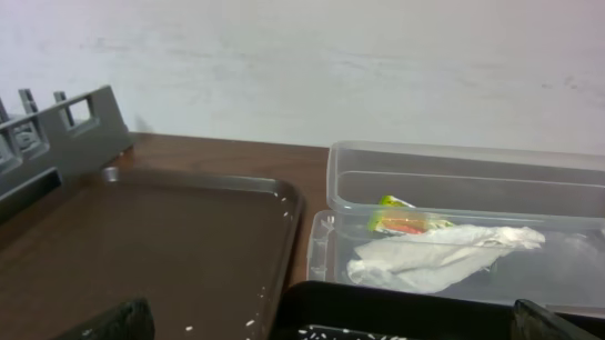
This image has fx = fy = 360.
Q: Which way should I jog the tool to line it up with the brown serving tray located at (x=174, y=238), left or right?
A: Left
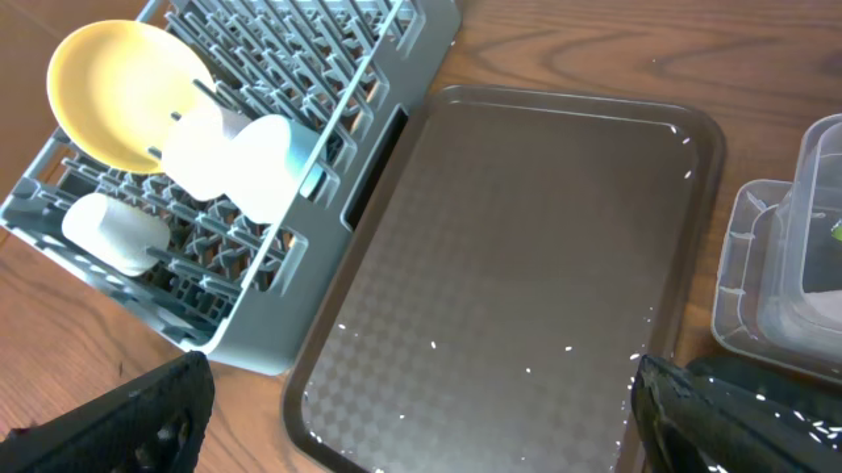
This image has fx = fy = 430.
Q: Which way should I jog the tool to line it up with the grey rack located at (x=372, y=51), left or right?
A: Left
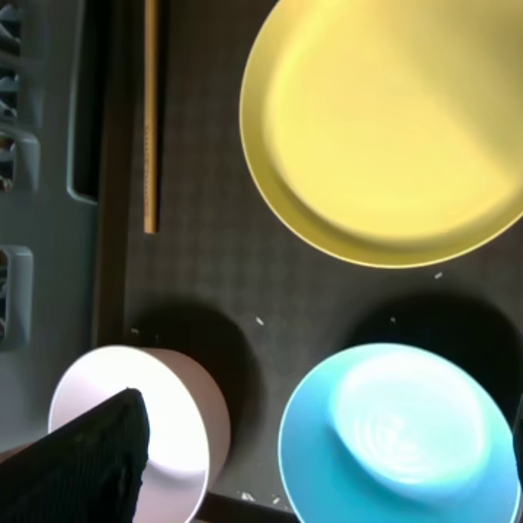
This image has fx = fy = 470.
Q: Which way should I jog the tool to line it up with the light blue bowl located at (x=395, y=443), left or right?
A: Right
